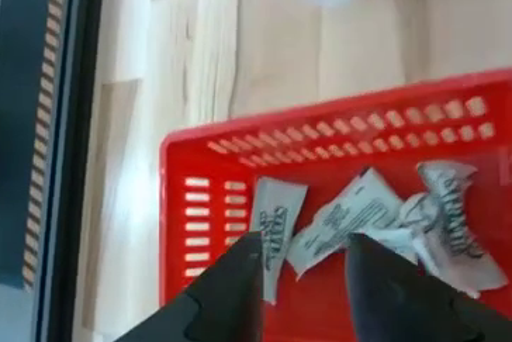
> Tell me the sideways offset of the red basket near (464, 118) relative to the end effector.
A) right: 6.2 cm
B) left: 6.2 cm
A
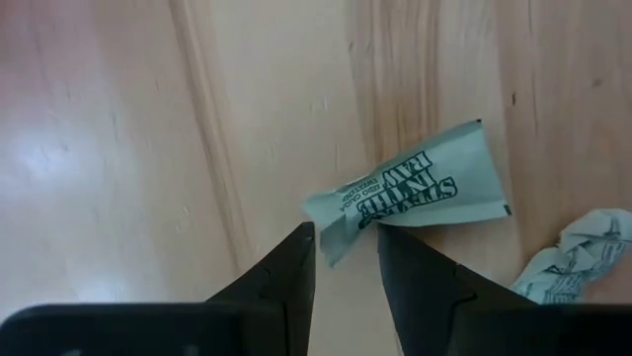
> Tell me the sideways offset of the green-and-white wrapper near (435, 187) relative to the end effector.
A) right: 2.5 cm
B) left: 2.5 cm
A
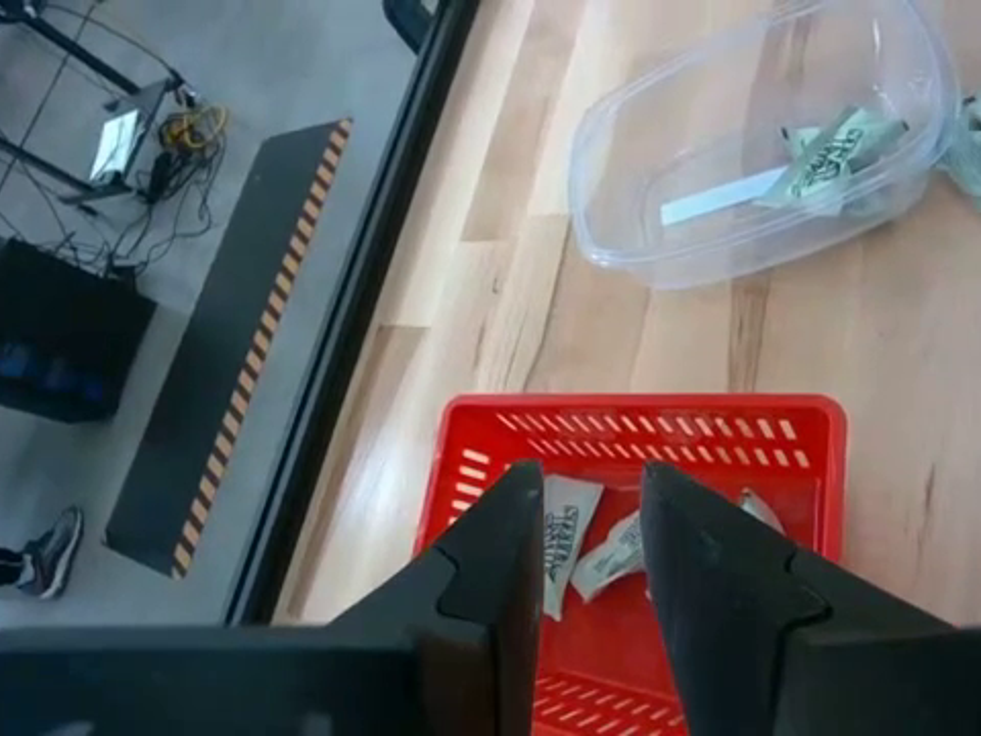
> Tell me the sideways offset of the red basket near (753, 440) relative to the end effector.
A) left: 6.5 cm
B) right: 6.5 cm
B
